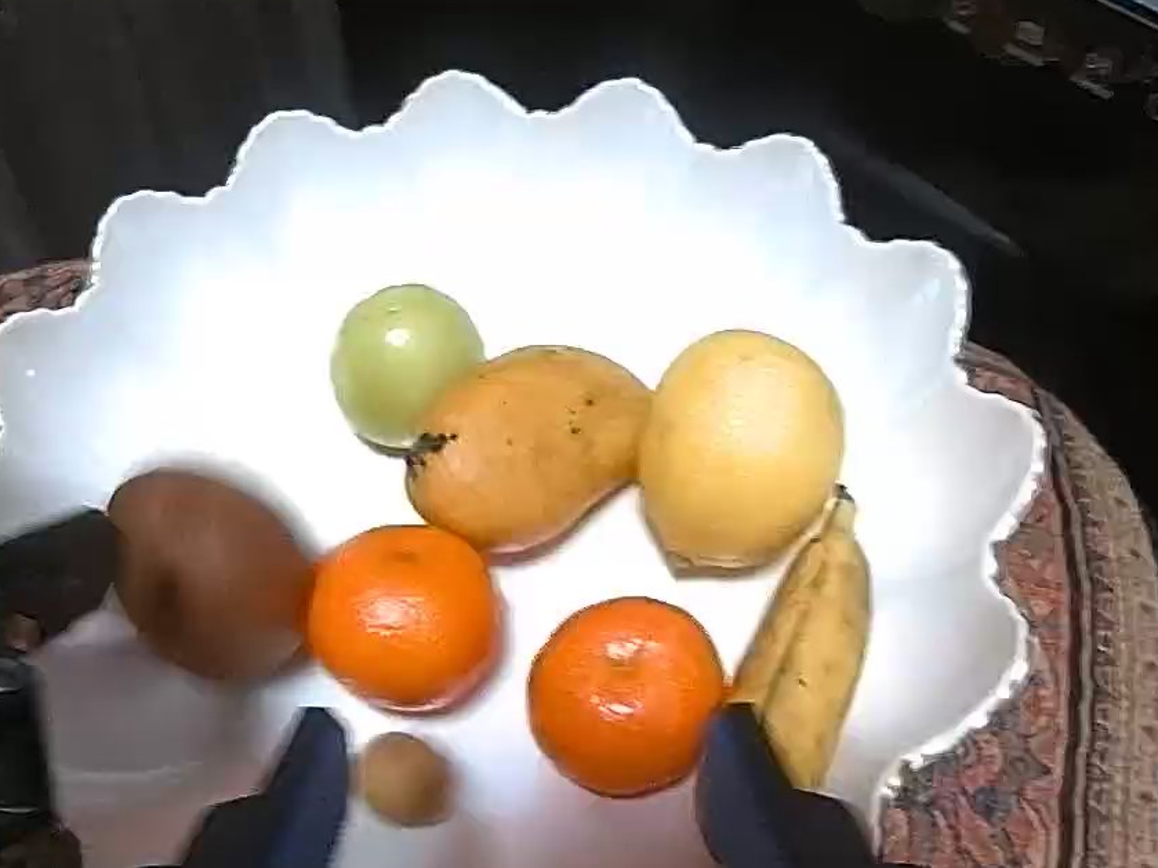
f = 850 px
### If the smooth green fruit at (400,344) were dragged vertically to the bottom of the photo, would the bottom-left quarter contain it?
yes

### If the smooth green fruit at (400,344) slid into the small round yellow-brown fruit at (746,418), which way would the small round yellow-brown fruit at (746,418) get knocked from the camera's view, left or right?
right

